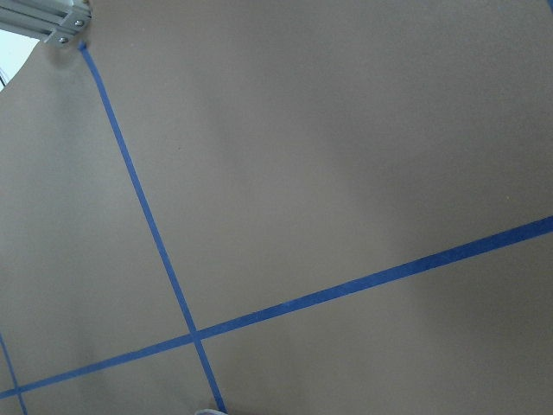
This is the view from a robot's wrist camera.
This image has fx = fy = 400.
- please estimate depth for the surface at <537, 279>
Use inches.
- 10.7 in
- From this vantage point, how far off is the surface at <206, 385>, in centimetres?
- 42.6 cm
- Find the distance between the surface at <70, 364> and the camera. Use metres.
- 0.540 m
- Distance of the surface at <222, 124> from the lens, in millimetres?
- 384 mm
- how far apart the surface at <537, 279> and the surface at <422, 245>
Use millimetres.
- 77 mm
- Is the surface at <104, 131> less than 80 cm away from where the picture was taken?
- Yep
